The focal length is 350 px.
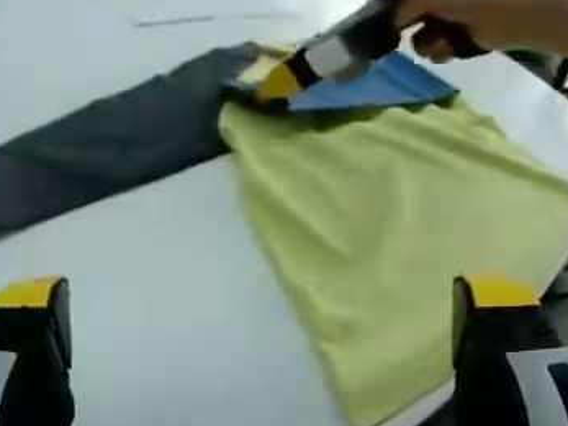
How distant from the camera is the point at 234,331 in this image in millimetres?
190

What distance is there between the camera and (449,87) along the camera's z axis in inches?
15.35

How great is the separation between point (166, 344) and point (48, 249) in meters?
0.105

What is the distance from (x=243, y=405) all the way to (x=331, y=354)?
56 millimetres

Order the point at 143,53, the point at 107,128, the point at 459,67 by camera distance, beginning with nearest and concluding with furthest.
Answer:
the point at 107,128 < the point at 143,53 < the point at 459,67

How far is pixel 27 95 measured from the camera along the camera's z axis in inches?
11.39

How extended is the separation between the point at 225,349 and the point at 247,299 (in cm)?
3.6

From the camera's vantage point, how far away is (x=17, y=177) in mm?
213

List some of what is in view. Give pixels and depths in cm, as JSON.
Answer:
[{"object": "white worktop", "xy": [130, 307], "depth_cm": 18.7}]

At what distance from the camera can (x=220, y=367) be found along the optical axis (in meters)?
0.175

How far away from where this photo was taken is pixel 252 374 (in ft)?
0.573

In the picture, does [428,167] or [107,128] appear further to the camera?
[428,167]

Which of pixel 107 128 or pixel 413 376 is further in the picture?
pixel 107 128

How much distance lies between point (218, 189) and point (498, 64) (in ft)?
2.060

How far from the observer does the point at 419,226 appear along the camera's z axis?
253 mm

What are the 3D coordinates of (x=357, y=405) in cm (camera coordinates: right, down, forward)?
(4.0, 10.6, 16.5)

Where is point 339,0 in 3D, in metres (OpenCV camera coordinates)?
(0.133, -0.463, 0.665)

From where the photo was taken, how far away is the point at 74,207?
0.219 metres
